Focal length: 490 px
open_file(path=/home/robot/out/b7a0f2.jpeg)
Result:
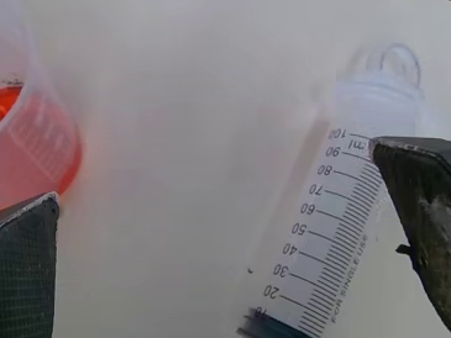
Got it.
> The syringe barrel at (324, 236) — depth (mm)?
216
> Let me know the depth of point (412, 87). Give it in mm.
262
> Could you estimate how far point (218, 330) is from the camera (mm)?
207
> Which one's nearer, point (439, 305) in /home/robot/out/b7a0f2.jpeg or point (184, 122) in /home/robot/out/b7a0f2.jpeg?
point (439, 305) in /home/robot/out/b7a0f2.jpeg
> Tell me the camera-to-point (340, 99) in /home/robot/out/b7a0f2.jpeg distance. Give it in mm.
254
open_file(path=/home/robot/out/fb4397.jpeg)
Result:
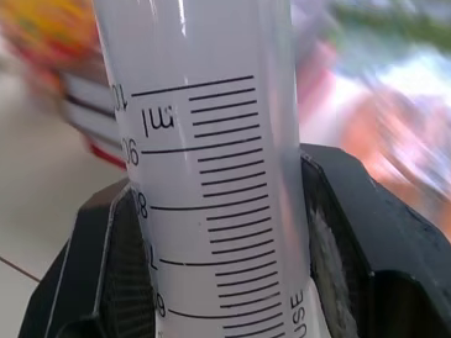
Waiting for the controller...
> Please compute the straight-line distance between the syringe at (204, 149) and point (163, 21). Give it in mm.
22
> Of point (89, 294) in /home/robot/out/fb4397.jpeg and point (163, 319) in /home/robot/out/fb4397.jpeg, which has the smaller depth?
point (89, 294) in /home/robot/out/fb4397.jpeg
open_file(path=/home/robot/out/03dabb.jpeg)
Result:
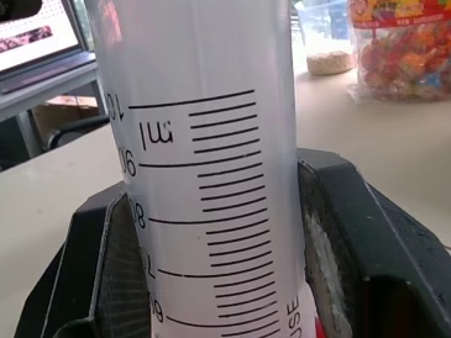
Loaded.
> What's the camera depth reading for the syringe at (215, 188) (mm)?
77
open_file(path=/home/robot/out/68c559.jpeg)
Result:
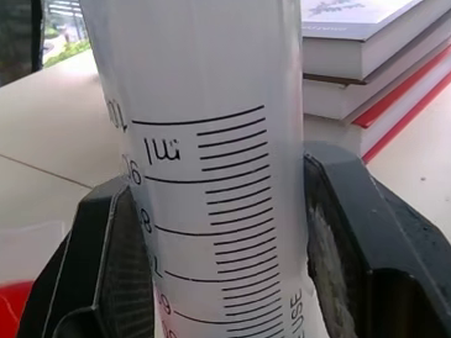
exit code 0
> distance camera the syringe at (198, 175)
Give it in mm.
78
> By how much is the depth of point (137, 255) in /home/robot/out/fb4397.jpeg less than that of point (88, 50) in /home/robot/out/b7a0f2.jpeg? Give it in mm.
165
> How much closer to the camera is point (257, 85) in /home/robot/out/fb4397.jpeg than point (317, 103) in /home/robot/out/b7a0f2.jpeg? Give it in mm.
172
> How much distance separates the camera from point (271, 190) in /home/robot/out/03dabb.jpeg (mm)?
80
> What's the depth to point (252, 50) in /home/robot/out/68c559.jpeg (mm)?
73
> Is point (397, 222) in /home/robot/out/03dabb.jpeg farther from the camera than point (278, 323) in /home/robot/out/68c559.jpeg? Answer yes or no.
No
